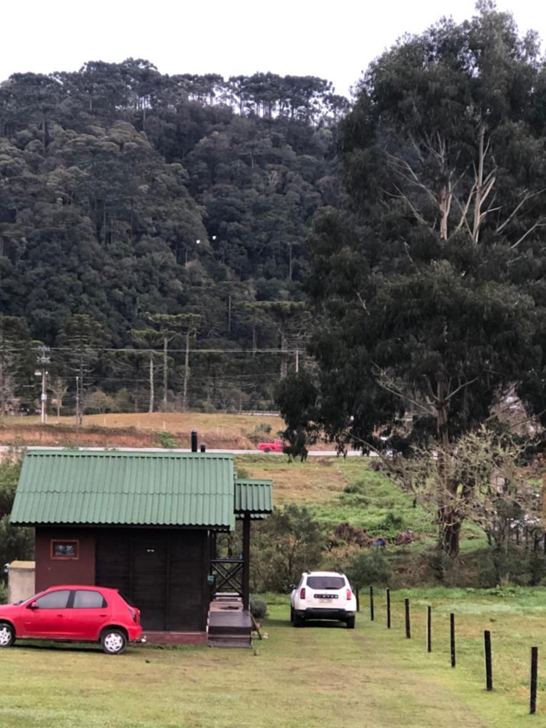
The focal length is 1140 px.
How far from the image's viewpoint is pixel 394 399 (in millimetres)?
39549

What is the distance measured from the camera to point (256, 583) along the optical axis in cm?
3604

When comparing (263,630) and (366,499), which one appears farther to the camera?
(366,499)

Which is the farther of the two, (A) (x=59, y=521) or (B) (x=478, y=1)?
(B) (x=478, y=1)

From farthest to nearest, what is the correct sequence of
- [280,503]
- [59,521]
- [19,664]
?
[280,503]
[59,521]
[19,664]

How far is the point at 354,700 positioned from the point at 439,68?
29.7 meters

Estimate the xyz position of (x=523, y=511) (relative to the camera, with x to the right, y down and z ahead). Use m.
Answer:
(8.45, 4.98, 38.52)

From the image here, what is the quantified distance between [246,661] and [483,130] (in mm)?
26233

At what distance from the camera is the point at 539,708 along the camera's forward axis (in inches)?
607

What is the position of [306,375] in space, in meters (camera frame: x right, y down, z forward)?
(1.24, 0.45, 42.01)

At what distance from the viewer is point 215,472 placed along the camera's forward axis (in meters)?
25.6

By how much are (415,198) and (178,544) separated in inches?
905

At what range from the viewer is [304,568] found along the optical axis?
3597 centimetres

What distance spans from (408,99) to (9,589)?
2388 cm

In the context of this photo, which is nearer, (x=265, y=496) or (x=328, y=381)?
(x=265, y=496)

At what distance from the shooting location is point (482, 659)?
21071 mm

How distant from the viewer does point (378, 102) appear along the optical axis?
141 ft

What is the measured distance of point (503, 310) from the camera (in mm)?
36589

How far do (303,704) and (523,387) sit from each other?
2572 centimetres

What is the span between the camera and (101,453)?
25646 mm

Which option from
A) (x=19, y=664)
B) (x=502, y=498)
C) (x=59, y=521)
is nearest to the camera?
(x=19, y=664)

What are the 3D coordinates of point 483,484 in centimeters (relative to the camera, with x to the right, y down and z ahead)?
(705, 405, 3833)

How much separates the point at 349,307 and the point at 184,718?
28204 mm
